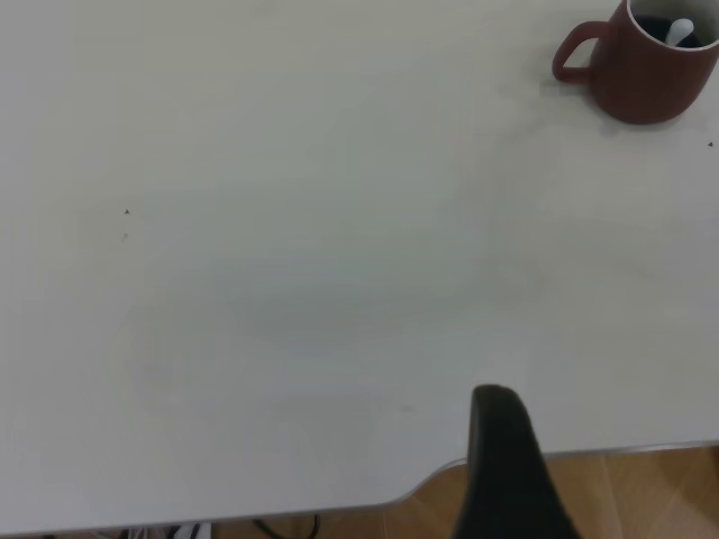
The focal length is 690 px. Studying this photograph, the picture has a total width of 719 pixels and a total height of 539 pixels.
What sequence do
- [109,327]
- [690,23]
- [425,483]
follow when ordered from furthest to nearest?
[690,23]
[109,327]
[425,483]

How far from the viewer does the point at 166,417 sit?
1.554 feet

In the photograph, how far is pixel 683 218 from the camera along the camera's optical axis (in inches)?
21.58

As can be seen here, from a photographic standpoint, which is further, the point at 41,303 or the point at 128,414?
the point at 41,303

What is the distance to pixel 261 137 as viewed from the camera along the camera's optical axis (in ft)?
1.881

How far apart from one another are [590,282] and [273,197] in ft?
0.834

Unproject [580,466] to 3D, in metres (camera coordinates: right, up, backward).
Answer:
(0.462, -0.411, -1.505)

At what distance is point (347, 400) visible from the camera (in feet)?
1.578

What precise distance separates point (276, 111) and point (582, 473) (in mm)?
1203

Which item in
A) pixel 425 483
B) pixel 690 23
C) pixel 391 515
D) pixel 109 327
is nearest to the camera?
pixel 425 483

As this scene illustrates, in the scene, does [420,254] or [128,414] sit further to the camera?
[420,254]

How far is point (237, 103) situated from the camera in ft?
1.927

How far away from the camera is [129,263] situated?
522 millimetres

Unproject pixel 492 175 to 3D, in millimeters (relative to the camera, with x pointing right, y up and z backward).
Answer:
(102, 83, -562)

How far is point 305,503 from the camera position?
1.483 ft

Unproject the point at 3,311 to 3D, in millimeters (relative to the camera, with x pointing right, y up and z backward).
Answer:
(-263, -25, -504)

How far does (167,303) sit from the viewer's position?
20.02 inches

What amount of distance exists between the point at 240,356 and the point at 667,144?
0.389m

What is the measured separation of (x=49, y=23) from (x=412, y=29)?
32.5 centimetres

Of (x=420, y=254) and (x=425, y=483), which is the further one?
(x=420, y=254)

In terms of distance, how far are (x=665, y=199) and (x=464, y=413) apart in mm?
245

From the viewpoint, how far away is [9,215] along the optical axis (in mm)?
538

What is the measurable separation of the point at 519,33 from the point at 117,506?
0.508m
